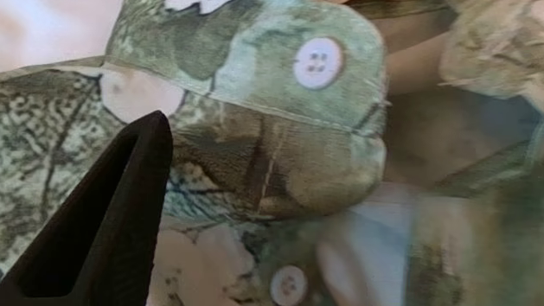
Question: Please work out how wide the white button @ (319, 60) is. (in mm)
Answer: Around 12 mm across.

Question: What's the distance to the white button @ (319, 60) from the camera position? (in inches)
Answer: That's 5.4 in.

